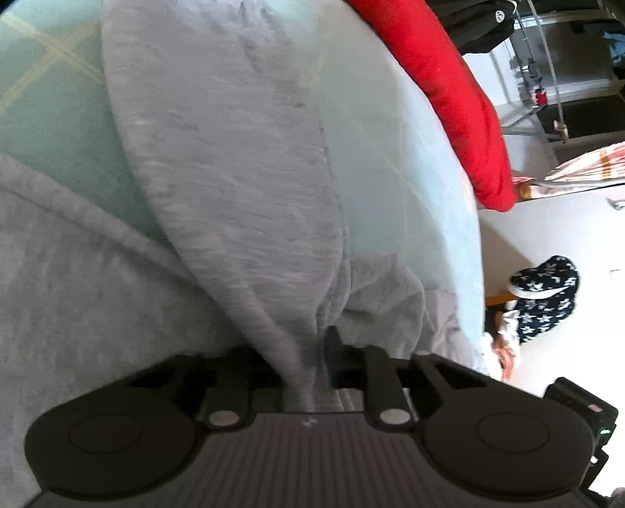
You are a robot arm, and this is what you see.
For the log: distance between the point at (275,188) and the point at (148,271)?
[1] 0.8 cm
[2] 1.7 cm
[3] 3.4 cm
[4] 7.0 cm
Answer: [4] 7.0 cm
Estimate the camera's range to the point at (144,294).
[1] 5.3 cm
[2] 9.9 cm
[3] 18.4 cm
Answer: [2] 9.9 cm
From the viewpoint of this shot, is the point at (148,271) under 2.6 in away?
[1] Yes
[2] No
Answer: [2] No
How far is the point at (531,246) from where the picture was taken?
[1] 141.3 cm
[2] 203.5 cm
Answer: [1] 141.3 cm
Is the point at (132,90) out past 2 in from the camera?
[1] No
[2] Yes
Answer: [2] Yes
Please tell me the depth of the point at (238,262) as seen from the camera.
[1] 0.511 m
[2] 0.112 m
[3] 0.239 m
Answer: [2] 0.112 m
